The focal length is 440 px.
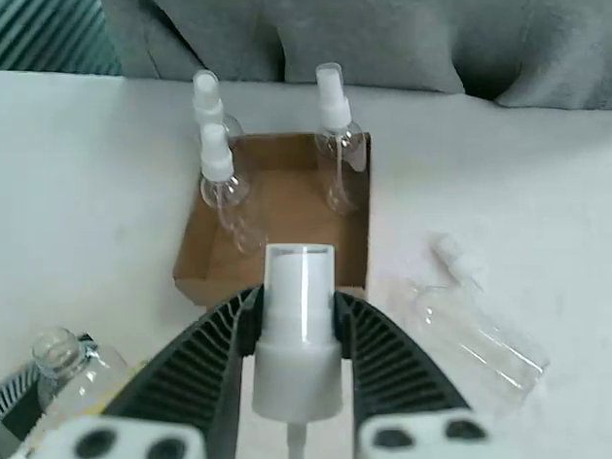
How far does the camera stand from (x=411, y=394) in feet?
0.287

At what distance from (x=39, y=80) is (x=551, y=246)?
0.635 meters

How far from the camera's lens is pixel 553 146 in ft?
1.425

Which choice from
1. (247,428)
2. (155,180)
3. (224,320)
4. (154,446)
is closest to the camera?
(154,446)

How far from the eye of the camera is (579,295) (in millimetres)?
352

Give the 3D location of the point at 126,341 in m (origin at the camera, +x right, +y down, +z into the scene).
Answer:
(-0.162, 0.102, 0.402)

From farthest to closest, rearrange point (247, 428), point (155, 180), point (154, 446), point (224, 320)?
point (155, 180) > point (247, 428) > point (224, 320) > point (154, 446)

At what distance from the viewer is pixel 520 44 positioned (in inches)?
16.99

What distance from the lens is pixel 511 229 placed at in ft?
1.309

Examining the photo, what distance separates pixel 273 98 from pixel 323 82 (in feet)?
0.603

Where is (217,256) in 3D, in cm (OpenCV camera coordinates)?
(-8.6, 2.6, 42.8)

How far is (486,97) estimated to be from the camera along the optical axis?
48.8cm

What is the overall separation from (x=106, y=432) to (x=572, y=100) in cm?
51.3

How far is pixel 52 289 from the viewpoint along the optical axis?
1.453ft

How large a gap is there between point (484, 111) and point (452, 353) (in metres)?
0.268

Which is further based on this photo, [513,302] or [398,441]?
[513,302]

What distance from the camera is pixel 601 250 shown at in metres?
0.370

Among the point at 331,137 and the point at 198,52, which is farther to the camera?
the point at 198,52

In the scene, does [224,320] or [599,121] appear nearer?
[224,320]

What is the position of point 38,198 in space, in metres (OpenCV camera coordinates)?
(-0.300, -0.034, 0.501)

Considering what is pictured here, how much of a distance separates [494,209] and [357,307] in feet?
1.098

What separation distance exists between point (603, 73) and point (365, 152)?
252 millimetres

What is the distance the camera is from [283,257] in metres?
0.128
